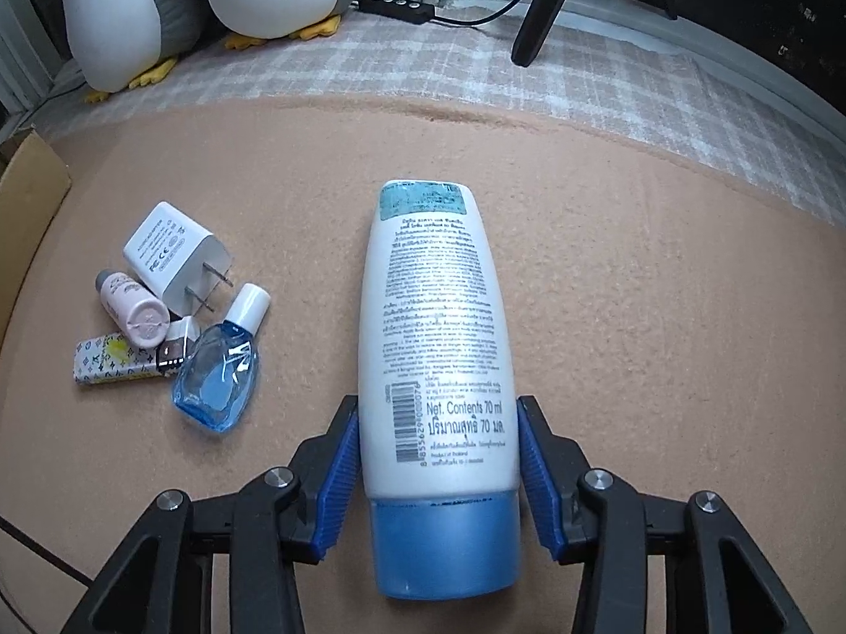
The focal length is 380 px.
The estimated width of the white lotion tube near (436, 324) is 4.5 cm.
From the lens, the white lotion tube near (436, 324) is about 10.6 cm away.
